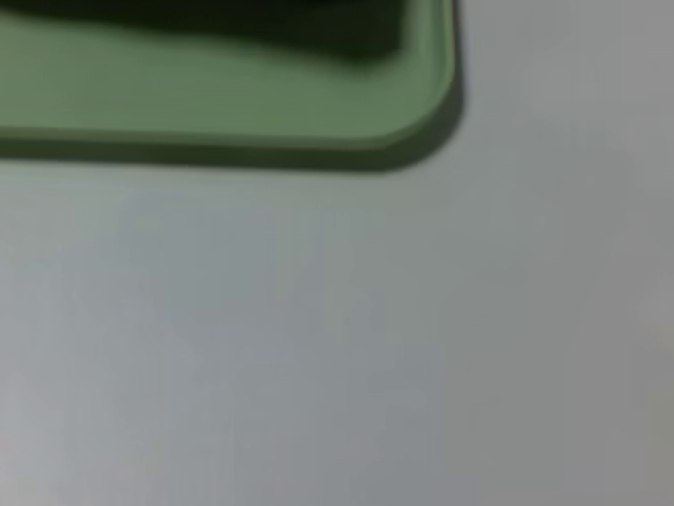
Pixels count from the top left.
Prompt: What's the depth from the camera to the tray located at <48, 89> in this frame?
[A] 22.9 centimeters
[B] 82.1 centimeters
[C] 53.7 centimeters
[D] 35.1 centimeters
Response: [D]

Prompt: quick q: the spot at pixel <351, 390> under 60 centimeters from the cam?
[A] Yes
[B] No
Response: [A]

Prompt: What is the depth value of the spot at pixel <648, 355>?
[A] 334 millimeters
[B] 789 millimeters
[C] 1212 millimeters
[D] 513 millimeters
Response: [A]

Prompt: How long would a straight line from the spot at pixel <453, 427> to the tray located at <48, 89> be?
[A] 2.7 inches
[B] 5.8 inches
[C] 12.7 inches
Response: [B]

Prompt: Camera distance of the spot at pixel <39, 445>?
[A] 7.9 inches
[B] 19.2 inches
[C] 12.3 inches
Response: [C]

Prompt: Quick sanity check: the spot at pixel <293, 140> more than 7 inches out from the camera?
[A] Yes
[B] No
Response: [A]

